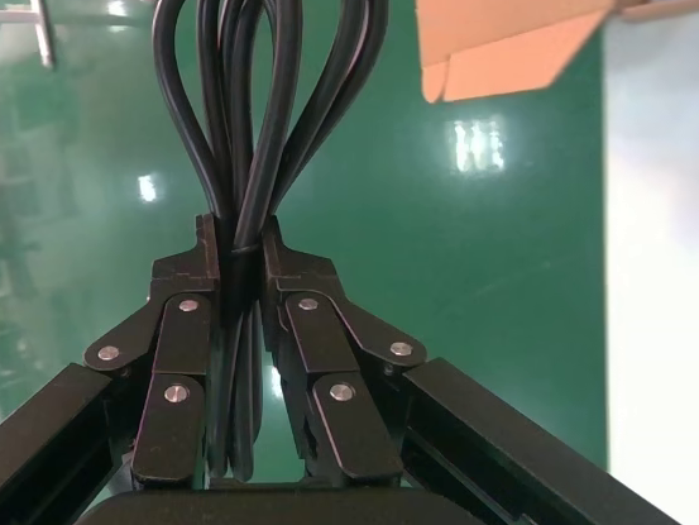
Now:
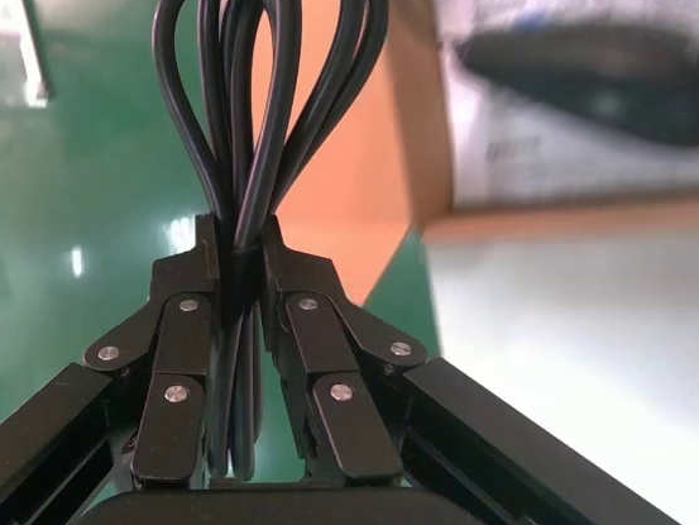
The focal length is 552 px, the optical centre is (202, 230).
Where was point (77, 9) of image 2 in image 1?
out of view
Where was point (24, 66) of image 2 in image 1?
out of view
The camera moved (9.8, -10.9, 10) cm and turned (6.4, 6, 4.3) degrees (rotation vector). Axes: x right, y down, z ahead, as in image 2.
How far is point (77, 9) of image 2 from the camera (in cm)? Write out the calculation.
In image 1: out of view, so can't triangulate
Estimated depth: about 167.3 cm
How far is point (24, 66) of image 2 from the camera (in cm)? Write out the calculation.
In image 1: out of view, so can't triangulate
Estimated depth: about 190.6 cm
